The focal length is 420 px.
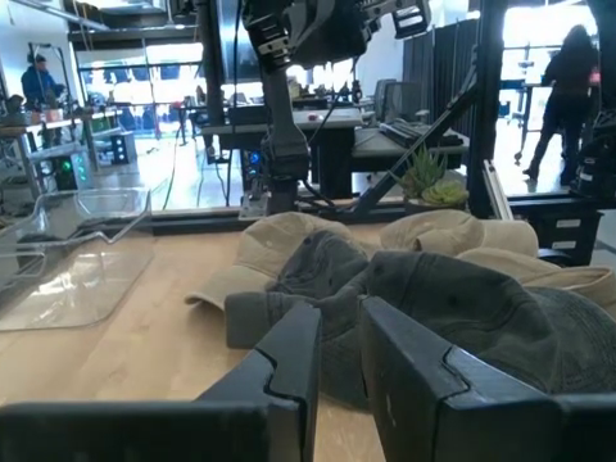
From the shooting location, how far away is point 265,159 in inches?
28.63

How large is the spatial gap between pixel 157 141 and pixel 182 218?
4298 mm

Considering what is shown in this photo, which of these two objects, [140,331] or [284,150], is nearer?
[140,331]

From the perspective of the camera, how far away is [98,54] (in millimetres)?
4659

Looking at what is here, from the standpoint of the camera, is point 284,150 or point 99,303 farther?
point 284,150

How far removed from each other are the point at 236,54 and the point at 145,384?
0.997 meters

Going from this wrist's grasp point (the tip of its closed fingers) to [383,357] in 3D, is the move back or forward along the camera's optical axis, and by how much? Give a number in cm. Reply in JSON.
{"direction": "back", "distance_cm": 2.5}

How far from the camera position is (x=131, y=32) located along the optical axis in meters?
4.617

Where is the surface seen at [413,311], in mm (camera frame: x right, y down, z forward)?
(89, 68, 354)

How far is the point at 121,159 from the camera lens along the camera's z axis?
4776mm

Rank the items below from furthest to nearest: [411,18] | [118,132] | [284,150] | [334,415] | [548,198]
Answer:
[118,132] > [548,198] > [284,150] > [411,18] > [334,415]

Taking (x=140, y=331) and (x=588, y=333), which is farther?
(x=140, y=331)

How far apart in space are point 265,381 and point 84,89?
546.2cm

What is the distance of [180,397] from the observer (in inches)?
13.75

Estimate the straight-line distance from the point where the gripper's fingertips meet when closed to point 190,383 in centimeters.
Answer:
30.2

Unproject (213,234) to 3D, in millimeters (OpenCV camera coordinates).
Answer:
(-170, 6, 742)

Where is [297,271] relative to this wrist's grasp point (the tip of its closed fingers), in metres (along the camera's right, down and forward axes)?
(-0.019, 0.023, 0.337)

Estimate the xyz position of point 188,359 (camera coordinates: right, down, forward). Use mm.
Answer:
(-117, 125, 398)

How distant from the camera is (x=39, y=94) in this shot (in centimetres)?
445.1

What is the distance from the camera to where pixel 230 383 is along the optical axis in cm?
6.3

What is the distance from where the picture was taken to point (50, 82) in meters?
4.496

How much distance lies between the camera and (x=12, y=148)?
14.227ft

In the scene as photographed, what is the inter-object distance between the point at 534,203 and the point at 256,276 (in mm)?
589

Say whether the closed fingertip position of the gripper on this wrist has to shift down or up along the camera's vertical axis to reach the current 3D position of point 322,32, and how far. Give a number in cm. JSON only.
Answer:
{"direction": "up", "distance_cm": 19.2}

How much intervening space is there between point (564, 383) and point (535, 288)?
126 millimetres

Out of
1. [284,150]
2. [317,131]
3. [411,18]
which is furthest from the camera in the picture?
[317,131]

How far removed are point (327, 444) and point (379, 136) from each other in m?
1.231
